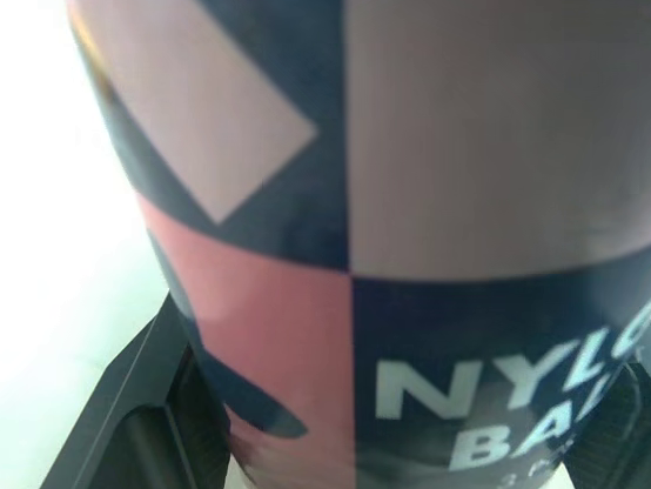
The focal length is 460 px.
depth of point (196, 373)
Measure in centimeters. 6.5
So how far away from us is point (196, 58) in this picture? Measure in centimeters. 4.2
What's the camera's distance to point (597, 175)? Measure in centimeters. 4.1
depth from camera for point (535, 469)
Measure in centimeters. 6.1
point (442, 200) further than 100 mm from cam No
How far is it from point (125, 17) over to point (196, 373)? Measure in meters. 0.045
